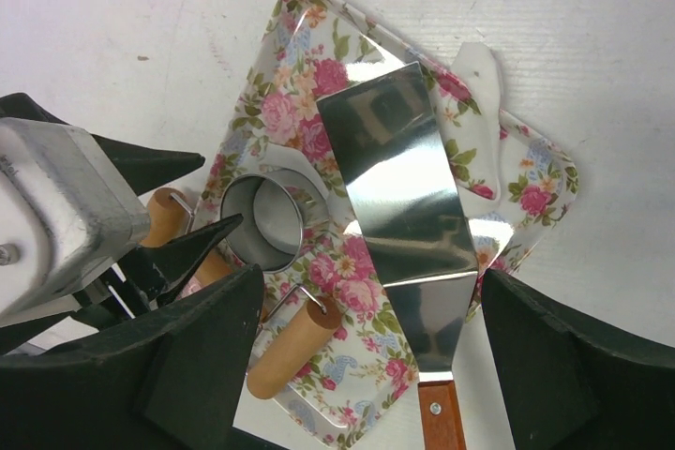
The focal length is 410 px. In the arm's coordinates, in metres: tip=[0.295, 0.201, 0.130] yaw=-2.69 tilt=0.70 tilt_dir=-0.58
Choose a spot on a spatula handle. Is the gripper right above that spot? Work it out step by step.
Spatula handle: pixel (442, 424)
Where the gripper would land: (448, 203)
Offset right in the image ≈ 0.015 m
Offset up in the image ≈ -0.122 m
Image right, in the arm's axes = (cos(yaw), sin(yaw)) = (cos(-2.69), sin(-2.69)) = (-0.900, -0.436)
Image up, in the arm's axes = (-sin(yaw), cos(yaw)) = (0.436, -0.900)
Move = offset right * image right + offset up * image up = 0.015 * (-0.900, -0.436) + (-0.122) * (0.436, -0.900) = (-0.067, 0.103) m
Goal = tip + move = (0.295, 0.201) + (-0.067, 0.103) = (0.228, 0.304) m
Length of the move = sqrt((-0.067)^2 + 0.103^2) = 0.123 m
Lined up (within 0.02 m)? 0.123 >= 0.02, so no
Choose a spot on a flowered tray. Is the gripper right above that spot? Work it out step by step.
Flowered tray: pixel (328, 51)
Where the gripper would land: (448, 203)
Offset right in the image ≈ -0.084 m
Offset up in the image ≈ 0.092 m
Image right, in the arm's axes = (cos(yaw), sin(yaw)) = (cos(-2.69), sin(-2.69)) = (-0.900, -0.436)
Image up, in the arm's axes = (-sin(yaw), cos(yaw)) = (0.436, -0.900)
Move = offset right * image right + offset up * image up = -0.084 * (-0.900, -0.436) + 0.092 * (0.436, -0.900) = (0.116, -0.046) m
Goal = tip + move = (0.295, 0.201) + (0.116, -0.046) = (0.411, 0.155) m
Length of the move = sqrt(0.116^2 + (-0.046)^2) = 0.125 m
Lined up (within 0.02 m)? 0.125 >= 0.02, so no
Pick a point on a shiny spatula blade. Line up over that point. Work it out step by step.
Shiny spatula blade: pixel (378, 117)
Where the gripper would land: (448, 203)
Offset right in the image ≈ -0.047 m
Offset up in the image ≈ 0.052 m
Image right, in the arm's axes = (cos(yaw), sin(yaw)) = (cos(-2.69), sin(-2.69)) = (-0.900, -0.436)
Image up, in the arm's axes = (-sin(yaw), cos(yaw)) = (0.436, -0.900)
Move = offset right * image right + offset up * image up = -0.047 * (-0.900, -0.436) + 0.052 * (0.436, -0.900) = (0.065, -0.026) m
Goal = tip + move = (0.295, 0.201) + (0.065, -0.026) = (0.360, 0.175) m
Length of the move = sqrt(0.065^2 + (-0.026)^2) = 0.070 m
Lined up already (within 0.02 m)? 0.070 >= 0.02, so no
